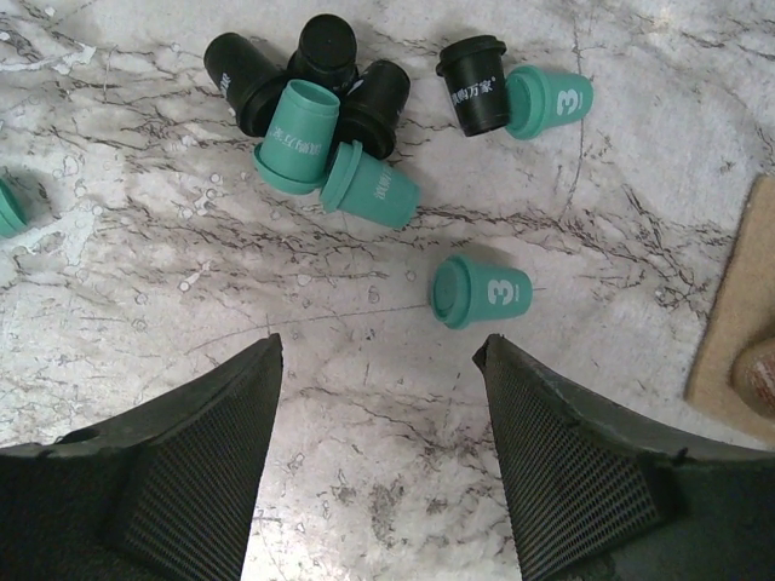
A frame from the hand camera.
Question: Using only one horizontal arrow key, which one, left or right, walks a crosshair from the teal tapered plastic coffee capsule at [472, 291] onto the brown striped slipper?
Answer: right

Question: For a narrow frame that holds only half the photo, left or right, which half should go in so the brown striped slipper is included?
Answer: right

